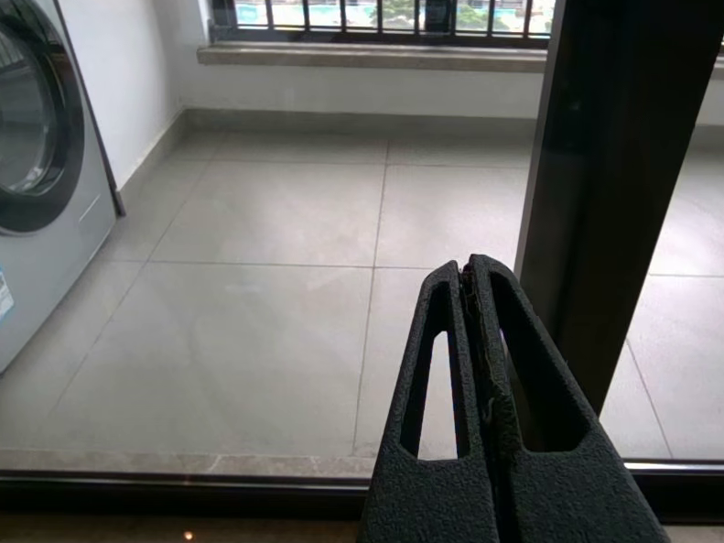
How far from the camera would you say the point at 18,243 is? 1.19 m
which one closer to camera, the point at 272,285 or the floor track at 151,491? the floor track at 151,491
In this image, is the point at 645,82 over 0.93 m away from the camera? no
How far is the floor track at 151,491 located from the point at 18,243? 0.57 m
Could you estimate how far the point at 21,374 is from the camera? 1.23 m
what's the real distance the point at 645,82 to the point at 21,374 1.23 m
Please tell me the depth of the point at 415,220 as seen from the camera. 1.55 m
